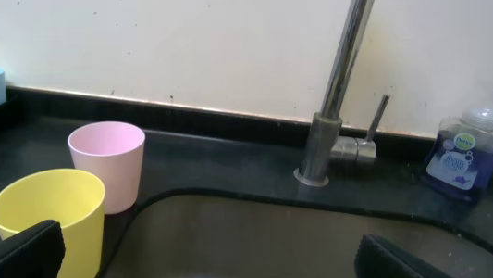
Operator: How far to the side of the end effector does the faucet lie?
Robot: 15.6 centimeters to the right.
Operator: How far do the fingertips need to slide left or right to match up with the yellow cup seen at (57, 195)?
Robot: 13.9 centimeters to the left.
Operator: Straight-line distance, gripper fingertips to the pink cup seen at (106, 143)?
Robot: 29.6 centimeters.
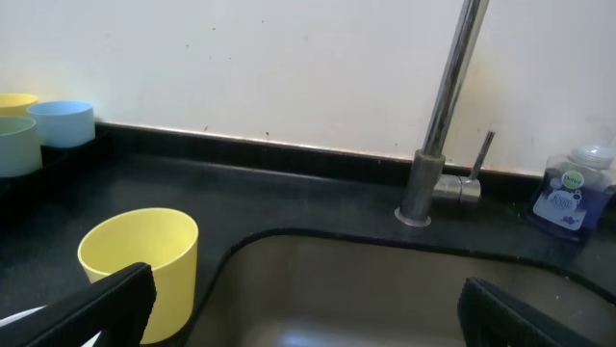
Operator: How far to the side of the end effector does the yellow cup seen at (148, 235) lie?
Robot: 13.9 centimeters to the left.
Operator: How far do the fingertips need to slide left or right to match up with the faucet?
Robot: 15.8 centimeters to the right.
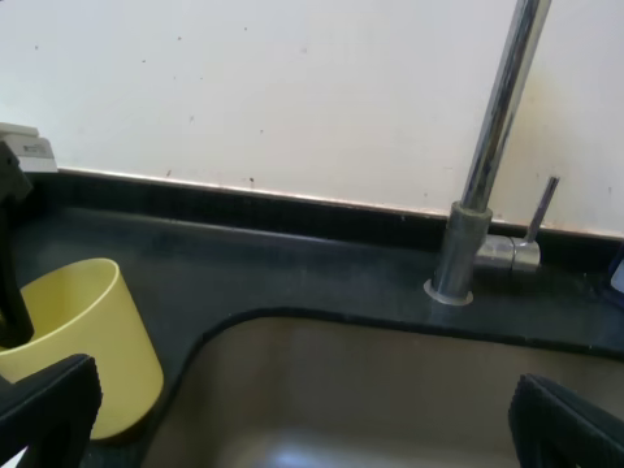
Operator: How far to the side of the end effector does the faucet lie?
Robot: 15.8 centimeters to the right.
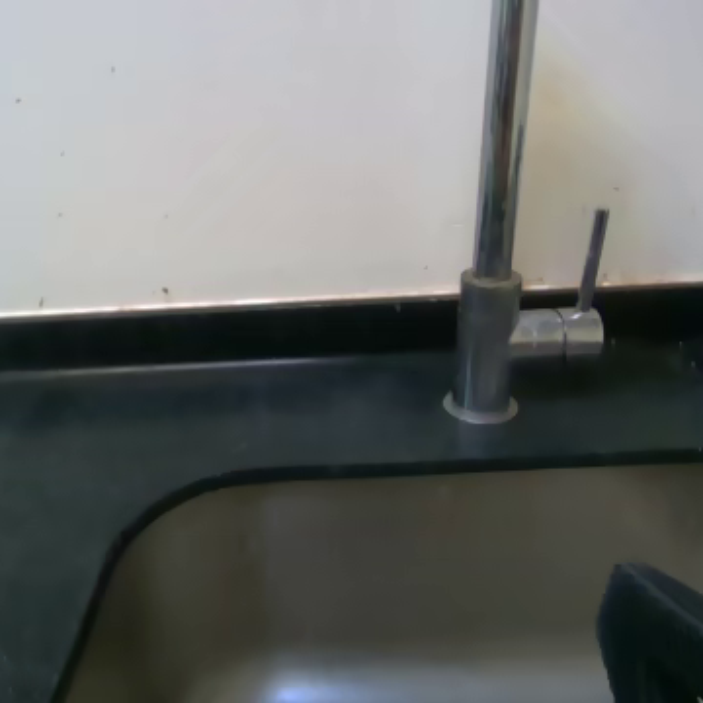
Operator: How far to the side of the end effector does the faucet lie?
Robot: 13.3 centimeters to the right.
